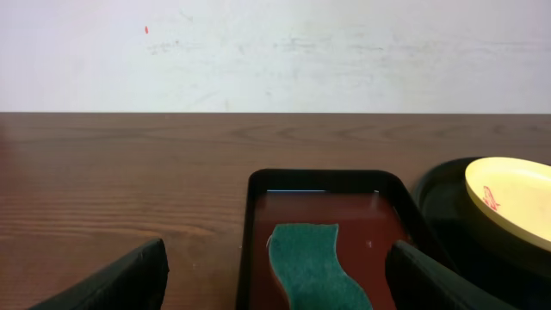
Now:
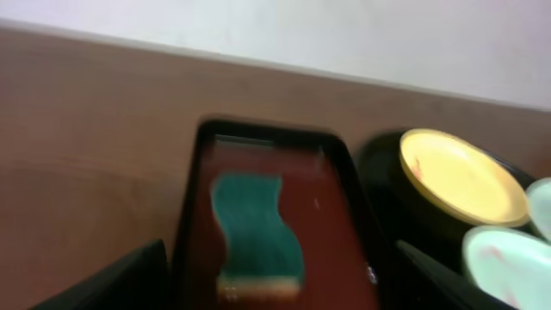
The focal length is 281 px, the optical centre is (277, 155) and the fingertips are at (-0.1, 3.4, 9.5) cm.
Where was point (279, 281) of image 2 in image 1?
out of view
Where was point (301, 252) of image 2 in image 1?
[370, 305]
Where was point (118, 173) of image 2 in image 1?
[178, 231]
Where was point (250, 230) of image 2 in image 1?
[311, 285]
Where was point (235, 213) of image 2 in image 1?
[294, 267]
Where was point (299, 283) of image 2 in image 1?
out of view
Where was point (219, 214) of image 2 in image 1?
[278, 272]
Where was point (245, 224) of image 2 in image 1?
[305, 278]
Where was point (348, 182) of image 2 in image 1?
[410, 220]
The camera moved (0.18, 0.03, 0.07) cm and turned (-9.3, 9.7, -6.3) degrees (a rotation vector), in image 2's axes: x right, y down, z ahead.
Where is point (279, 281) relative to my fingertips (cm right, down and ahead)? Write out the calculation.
Same point in image 1: out of view, so can't triangulate
Estimated depth: about 23.3 cm
Right of the camera = (x - centre x) * depth / focal length = (279 - 277) * 23.3 / 281 = 0.2 cm
Down from the camera = (y - centre y) * depth / focal length = (281 - 155) * 23.3 / 281 = 10.4 cm
From the fingertips = (right, down, depth) - fingertips = (0.2, 10.4, 23.3) - (-0.1, 3.4, 9.5) = (0.3, 7.0, 13.8) cm
Between the fingers? no
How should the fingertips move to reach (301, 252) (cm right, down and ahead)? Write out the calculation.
Same point in image 1: (370, 305)
Lens distortion: small
Corrected for the turn = (370, 305) rotated by (9.3, -9.7, 6.3) degrees = (302, 252)
Parallax in x = 302 - 301 = 1 px, too small to triangulate
Estimated depth: about 25.1 cm
Right of the camera = (x - centre x) * depth / focal length = (301 - 277) * 25.1 / 281 = 2.1 cm
Down from the camera = (y - centre y) * depth / focal length = (252 - 155) * 25.1 / 281 = 8.7 cm
From the fingertips = (right, down, depth) - fingertips = (2.1, 8.7, 25.1) - (-0.1, 3.4, 9.5) = (2.2, 5.3, 15.6) cm
Between the fingers? no
